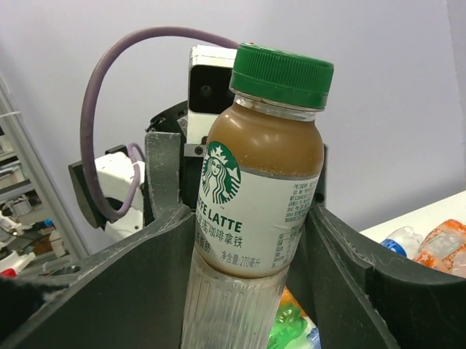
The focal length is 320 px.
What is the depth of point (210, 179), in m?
0.117
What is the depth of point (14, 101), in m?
0.666
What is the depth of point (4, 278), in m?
0.040
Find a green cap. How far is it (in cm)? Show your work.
Position in the image: (282, 76)
Endpoints: (234, 66), (329, 87)
Span in pixels = sqrt((329 - 234)^2 + (87 - 66)^2) = 97 px
Physical span ≈ 3.3 cm
Depth = focal length * physical span / span in pixels = 320 * 3.3 / 97 = 10.9 cm
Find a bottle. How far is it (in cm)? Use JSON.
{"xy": [263, 148], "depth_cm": 10.5}
